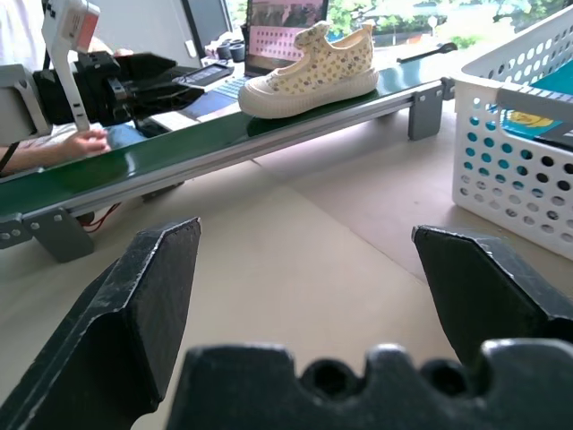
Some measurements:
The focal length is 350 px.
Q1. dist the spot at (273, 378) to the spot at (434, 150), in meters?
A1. 0.437 m

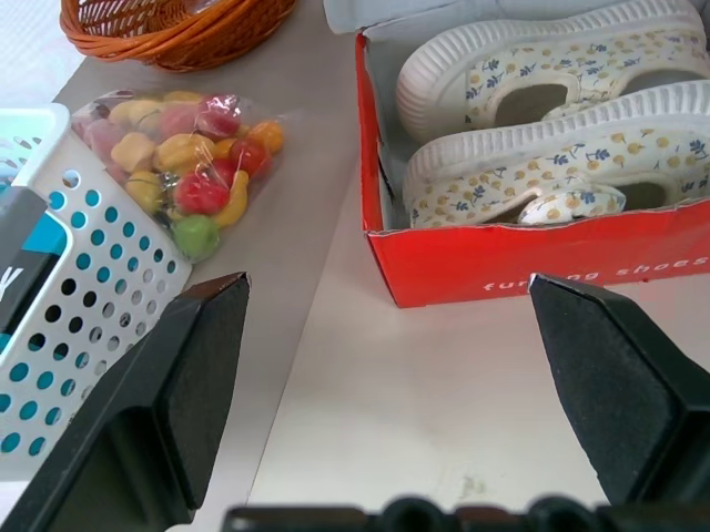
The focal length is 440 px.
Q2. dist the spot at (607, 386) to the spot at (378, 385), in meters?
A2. 0.169 m

